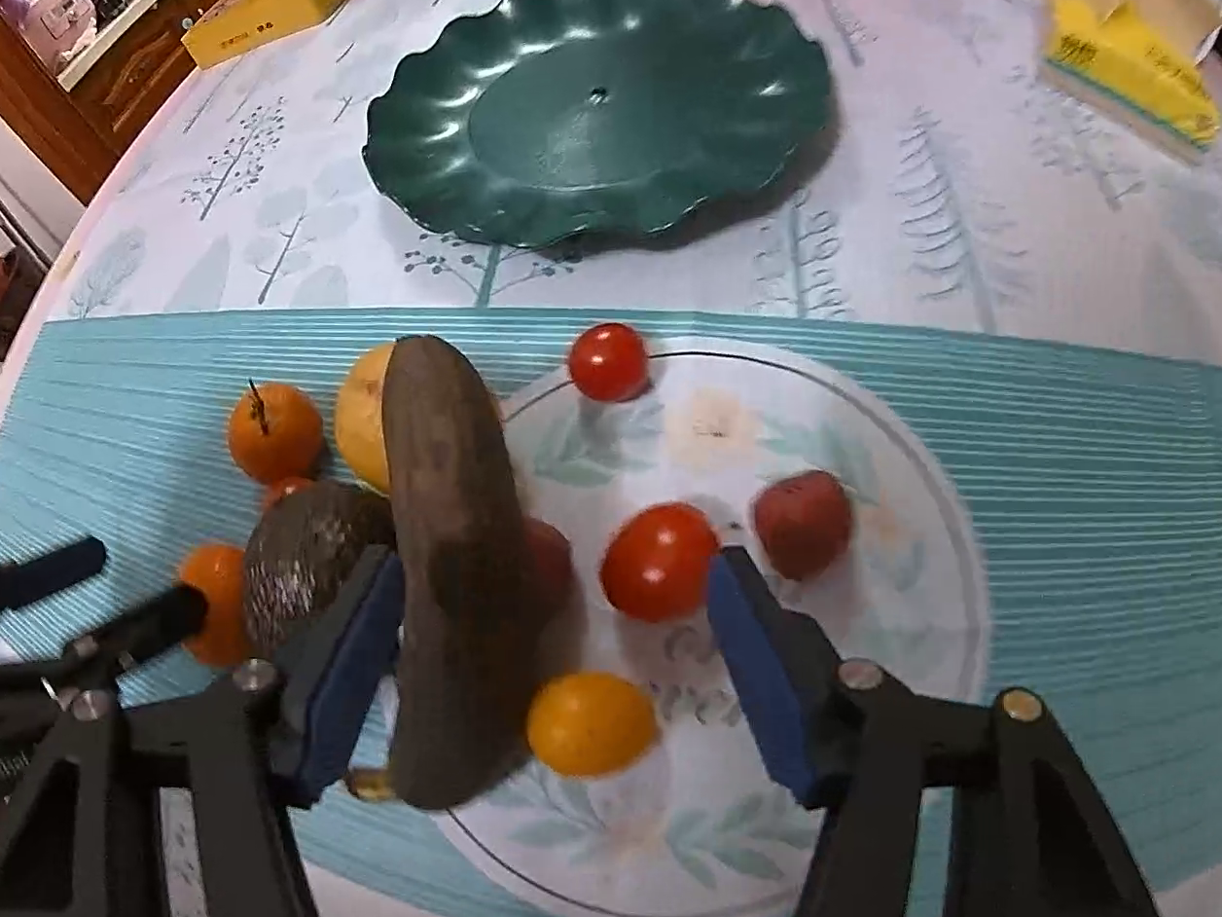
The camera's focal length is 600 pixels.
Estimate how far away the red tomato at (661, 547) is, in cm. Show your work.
Physical size ~ 3.5 cm
Endpoints: (640, 620), (675, 503)
Size in the image = sqrt((675 - 640)**2 + (620 - 503)**2) = 122 px
Depth = focal length * physical size / size in the image = 600 * 3.5 / 122 = 17.2 cm
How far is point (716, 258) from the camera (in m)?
0.229
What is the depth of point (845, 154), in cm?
24.1
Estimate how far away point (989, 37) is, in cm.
26.6
